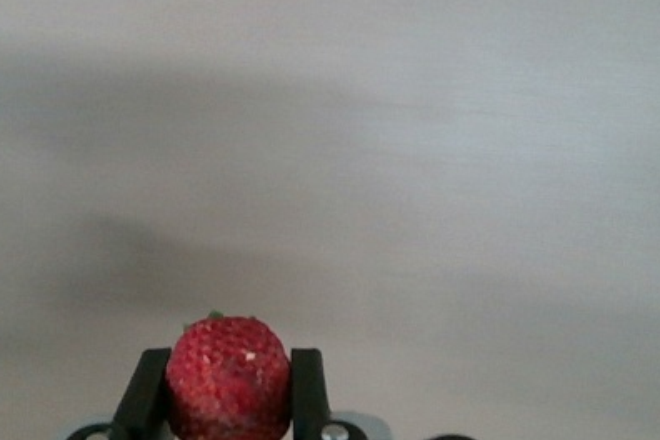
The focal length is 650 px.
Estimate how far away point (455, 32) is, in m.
0.26
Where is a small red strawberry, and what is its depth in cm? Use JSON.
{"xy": [227, 370], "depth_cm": 14.2}
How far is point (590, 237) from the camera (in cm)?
26.3
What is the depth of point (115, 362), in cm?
27.2
